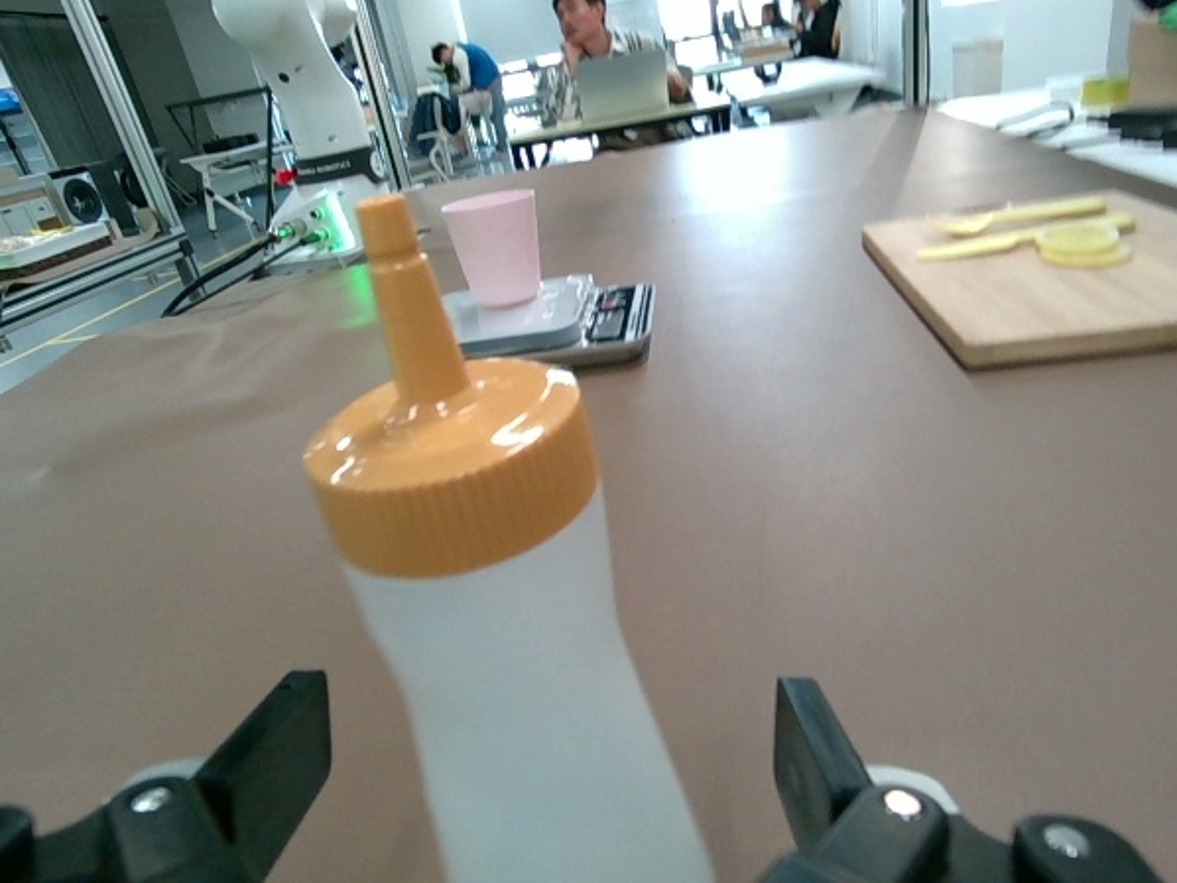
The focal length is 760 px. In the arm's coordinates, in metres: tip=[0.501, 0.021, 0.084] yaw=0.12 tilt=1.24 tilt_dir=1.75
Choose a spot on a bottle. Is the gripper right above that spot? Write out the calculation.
Bottle: at (453, 480)
Where the gripper would land: (558, 691)
Error right in the picture: about -0.001 m
Error up in the picture: about -0.018 m (measured in the arm's xy plane; from this camera angle, the point appears above the landing spot)
Picture right, in the arm's axes = (cos(yaw), sin(yaw)) = (cos(0.12), sin(0.12)) = (0.993, 0.120)
Picture up, in the arm's axes = (-sin(yaw), cos(yaw)) = (-0.120, 0.993)
Move = error right * picture right + error up * picture up = -0.001 * (0.993, 0.120) + (-0.018) * (-0.120, 0.993) = (0.001, -0.018) m
New position = tip + move = (0.501, 0.021) + (0.001, -0.018) = (0.502, 0.003) m
Length of the move = sqrt(0.001^2 + (-0.018)^2) = 0.018 m
Lined up (within 0.02 m)? 0.018 < 0.02, so yes
